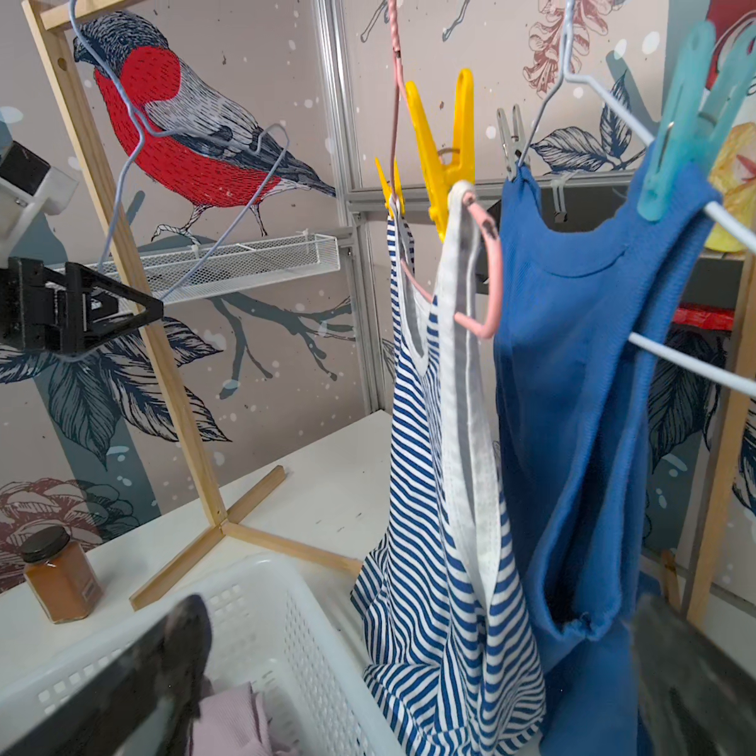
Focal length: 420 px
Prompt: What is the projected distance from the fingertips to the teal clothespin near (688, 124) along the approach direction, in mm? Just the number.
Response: 100

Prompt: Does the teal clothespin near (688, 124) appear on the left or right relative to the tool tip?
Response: right

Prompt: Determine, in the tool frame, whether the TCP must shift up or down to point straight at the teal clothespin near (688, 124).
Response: up

